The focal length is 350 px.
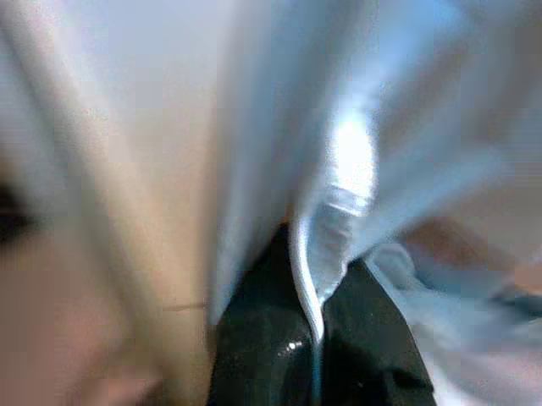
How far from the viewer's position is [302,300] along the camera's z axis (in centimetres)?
6.0

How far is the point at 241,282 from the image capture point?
0.215 feet

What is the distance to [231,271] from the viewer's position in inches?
2.60

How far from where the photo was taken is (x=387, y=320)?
6.1 cm

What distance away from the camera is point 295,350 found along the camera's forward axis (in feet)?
0.18

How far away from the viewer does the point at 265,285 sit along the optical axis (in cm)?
6.4

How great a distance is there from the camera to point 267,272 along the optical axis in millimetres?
66

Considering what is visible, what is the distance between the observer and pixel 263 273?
6.6 centimetres

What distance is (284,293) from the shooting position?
0.204ft
